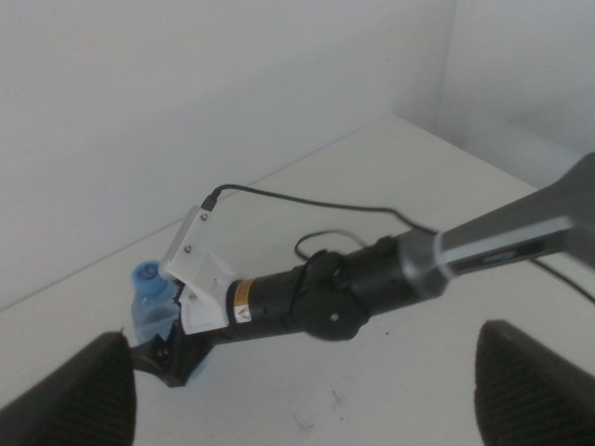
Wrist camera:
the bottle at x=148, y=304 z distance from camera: 50.9 cm.
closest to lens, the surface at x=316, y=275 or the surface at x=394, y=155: The surface at x=316, y=275.
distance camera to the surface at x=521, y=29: 91.4 cm.
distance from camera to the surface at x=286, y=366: 63.9 cm.
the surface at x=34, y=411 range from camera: 8.4 cm.
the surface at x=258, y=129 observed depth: 84.0 cm.
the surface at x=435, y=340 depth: 65.5 cm.
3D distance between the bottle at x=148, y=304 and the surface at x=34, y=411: 43.8 cm.
